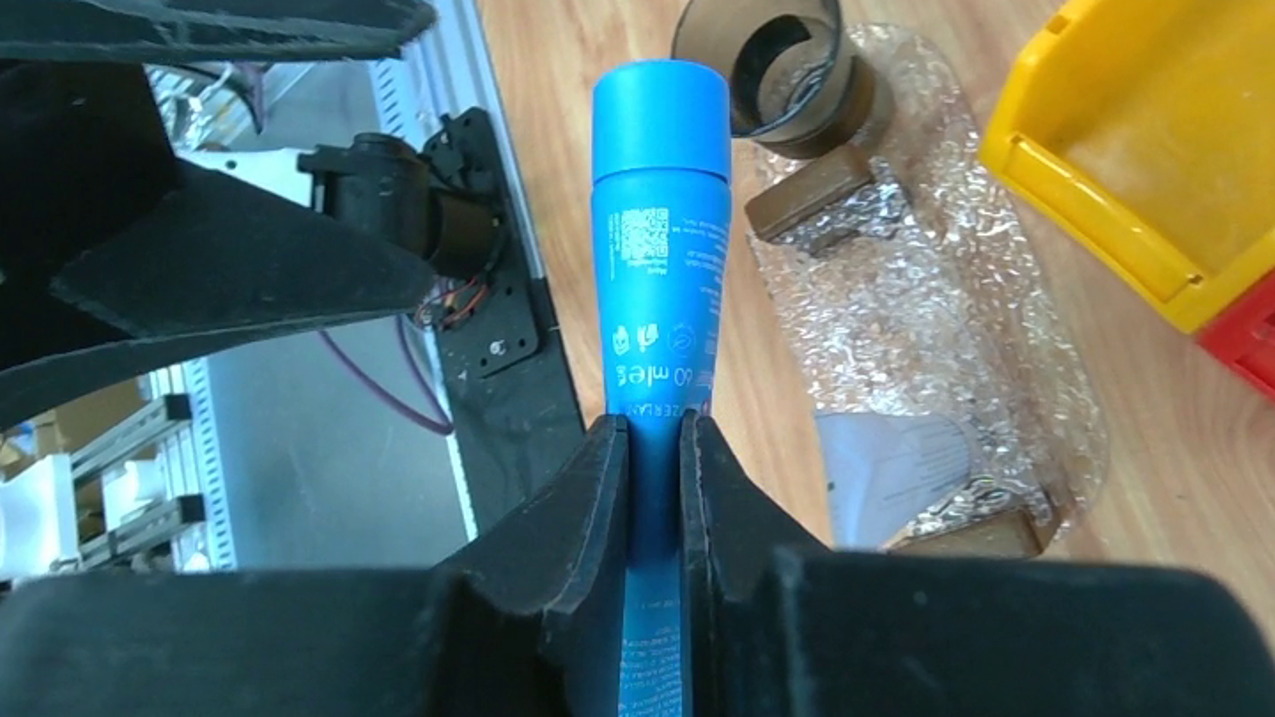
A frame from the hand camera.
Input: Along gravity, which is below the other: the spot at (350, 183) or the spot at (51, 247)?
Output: spot at (350, 183)
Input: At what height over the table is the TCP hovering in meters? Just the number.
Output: 0.287
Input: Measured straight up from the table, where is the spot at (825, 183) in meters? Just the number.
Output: 0.083
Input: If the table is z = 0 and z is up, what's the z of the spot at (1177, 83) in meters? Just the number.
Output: 0.000
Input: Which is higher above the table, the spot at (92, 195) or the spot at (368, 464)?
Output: spot at (92, 195)
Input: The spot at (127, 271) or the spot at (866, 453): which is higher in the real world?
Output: spot at (127, 271)
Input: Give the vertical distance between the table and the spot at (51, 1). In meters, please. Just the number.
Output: 0.370
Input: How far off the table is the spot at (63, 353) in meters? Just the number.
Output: 0.347
